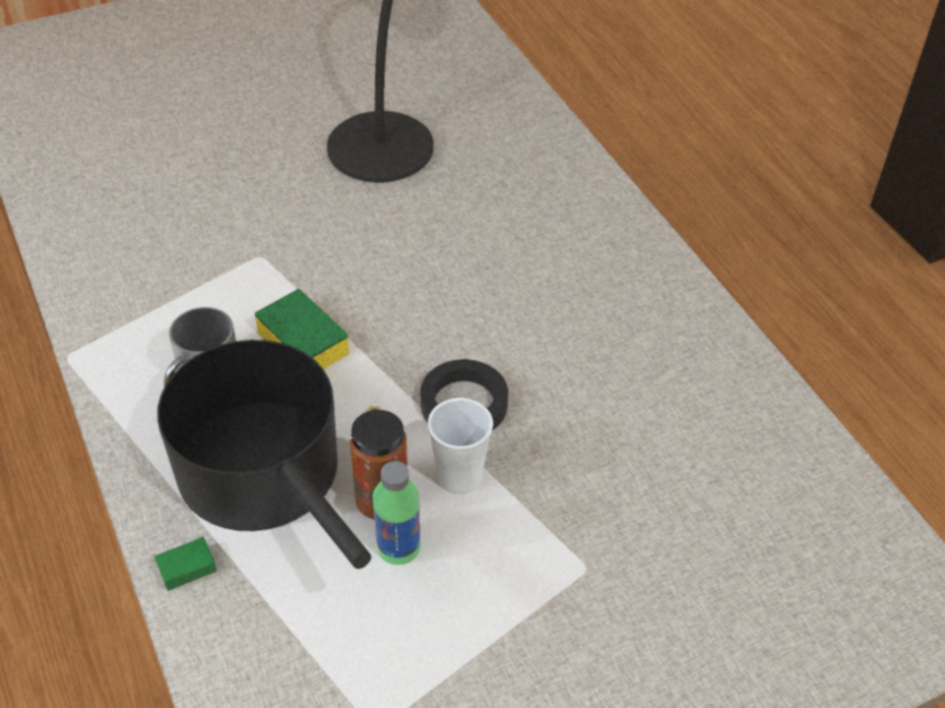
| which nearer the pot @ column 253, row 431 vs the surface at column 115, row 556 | the pot @ column 253, row 431 |
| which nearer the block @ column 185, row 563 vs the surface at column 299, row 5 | the block @ column 185, row 563 |
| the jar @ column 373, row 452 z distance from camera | 1.34 meters |
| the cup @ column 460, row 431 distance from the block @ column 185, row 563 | 0.35 meters |
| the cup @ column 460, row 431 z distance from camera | 1.46 meters |
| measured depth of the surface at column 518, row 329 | 1.65 meters |
